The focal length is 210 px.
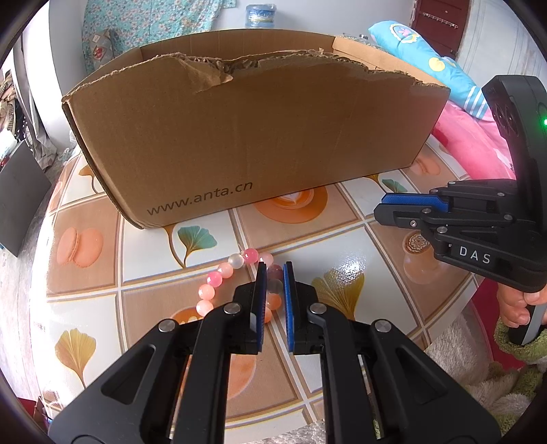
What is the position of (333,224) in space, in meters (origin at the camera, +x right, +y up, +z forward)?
(0.045, -0.006, 0.157)

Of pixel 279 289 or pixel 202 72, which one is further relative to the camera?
pixel 279 289

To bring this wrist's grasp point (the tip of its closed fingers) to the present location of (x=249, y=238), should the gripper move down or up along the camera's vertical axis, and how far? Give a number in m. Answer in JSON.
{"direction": "up", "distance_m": 0.020}

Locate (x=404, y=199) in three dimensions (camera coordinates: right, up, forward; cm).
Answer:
(10.5, 1.5, 14.7)

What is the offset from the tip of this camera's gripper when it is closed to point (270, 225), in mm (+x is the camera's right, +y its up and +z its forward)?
(-3, 29, 22)

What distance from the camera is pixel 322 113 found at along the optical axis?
114 mm

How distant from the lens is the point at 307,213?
162 millimetres

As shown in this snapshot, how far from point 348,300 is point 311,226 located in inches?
2.38

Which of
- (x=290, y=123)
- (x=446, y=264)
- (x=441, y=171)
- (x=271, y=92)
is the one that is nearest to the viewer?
(x=271, y=92)

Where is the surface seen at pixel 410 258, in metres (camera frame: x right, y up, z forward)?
(0.110, -0.034, 0.143)

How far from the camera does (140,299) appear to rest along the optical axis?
0.357 ft

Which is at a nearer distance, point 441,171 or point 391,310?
point 391,310

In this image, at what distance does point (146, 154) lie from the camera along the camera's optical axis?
9.2 cm

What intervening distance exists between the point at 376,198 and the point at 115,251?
227 millimetres

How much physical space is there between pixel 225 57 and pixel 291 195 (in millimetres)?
226

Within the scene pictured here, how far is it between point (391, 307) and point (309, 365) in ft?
0.22

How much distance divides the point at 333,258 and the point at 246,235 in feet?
0.21

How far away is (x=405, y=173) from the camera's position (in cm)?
20.7

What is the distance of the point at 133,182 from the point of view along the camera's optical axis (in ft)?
0.33

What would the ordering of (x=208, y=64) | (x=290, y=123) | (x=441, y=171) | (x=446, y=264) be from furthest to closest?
(x=441, y=171)
(x=446, y=264)
(x=290, y=123)
(x=208, y=64)

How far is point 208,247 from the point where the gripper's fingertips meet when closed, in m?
0.05

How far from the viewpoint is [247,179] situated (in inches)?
5.46

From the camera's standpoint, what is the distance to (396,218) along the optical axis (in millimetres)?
137

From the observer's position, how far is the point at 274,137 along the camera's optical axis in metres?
0.12

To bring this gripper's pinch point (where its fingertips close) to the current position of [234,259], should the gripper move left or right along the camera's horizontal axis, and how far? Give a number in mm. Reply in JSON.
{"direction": "left", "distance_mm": 26}

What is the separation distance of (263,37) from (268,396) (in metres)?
0.38

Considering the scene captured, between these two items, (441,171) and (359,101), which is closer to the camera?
(359,101)
